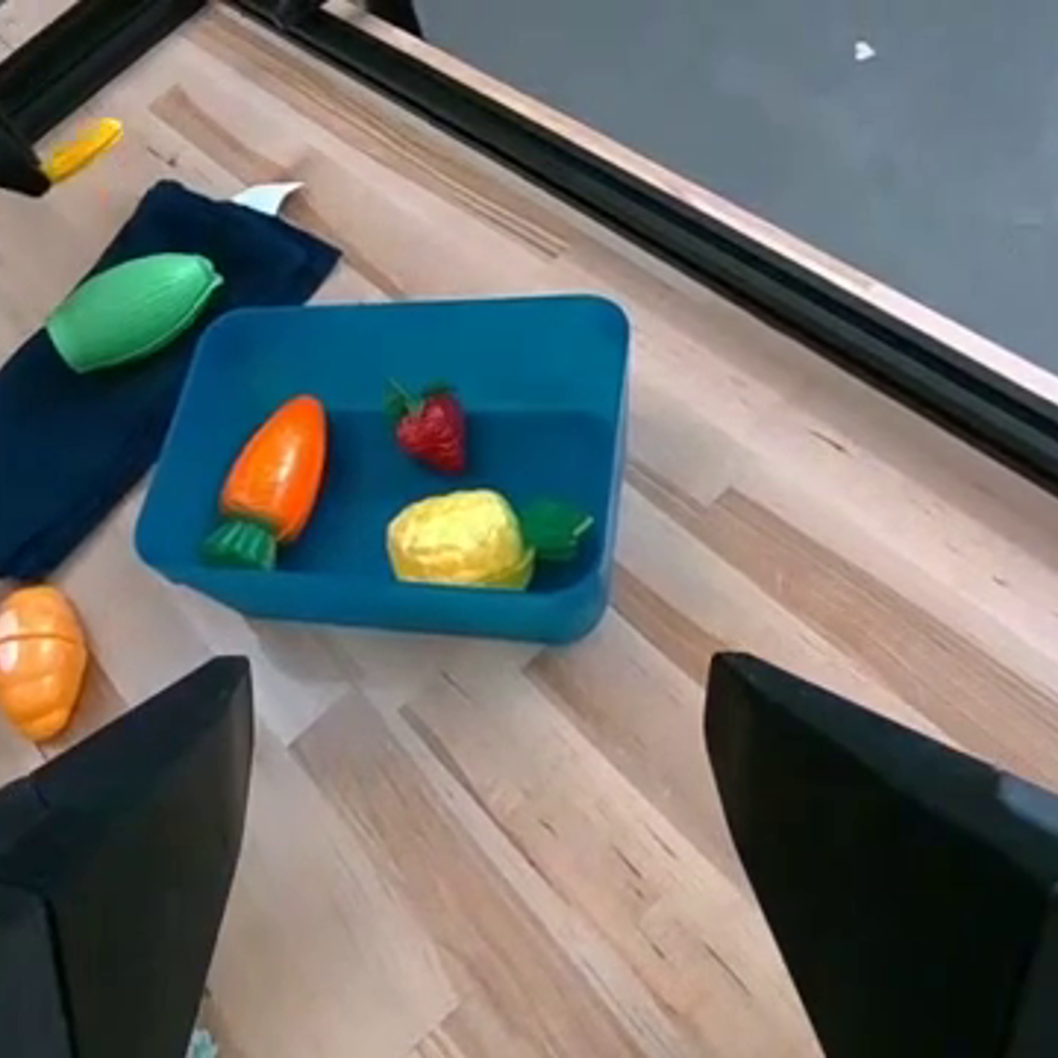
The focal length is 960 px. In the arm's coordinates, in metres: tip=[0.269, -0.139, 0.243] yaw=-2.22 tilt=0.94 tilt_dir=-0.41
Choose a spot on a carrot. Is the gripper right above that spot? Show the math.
Carrot: at (274, 474)
Going straight down, the gripper lands at: (666, 960)
Gap right in the picture ≈ -0.136 m
Gap up in the picture ≈ 0.192 m
Picture right, in the arm's axes = (cos(yaw), sin(yaw)) = (cos(-2.22), sin(-2.22)) = (-0.605, -0.797)
Picture up, in the arm's axes = (-sin(yaw), cos(yaw)) = (0.797, -0.605)
Move = gap right × picture right + gap up × picture up = -0.136 × (-0.605, -0.797) + 0.192 × (0.797, -0.605) = (0.235, -0.008) m
Goal = tip + move = (0.269, -0.139) + (0.235, -0.008) = (0.504, -0.147) m
Length of the move = √(0.235² + (-0.008)²) = 0.235 m
Lined up (within 0.02 m)? 0.235 ≥ 0.02, so no
